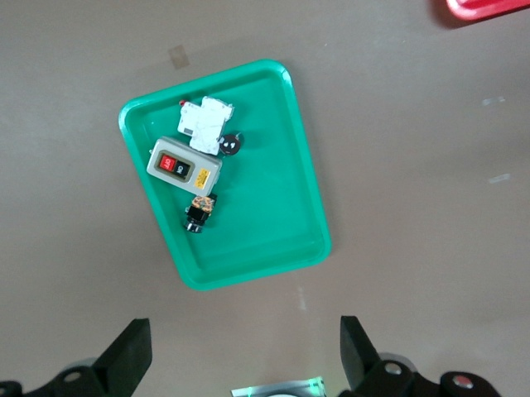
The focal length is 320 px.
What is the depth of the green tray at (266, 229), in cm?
51.5
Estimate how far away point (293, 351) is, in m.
0.63
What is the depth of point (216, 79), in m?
0.46
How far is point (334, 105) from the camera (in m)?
0.49
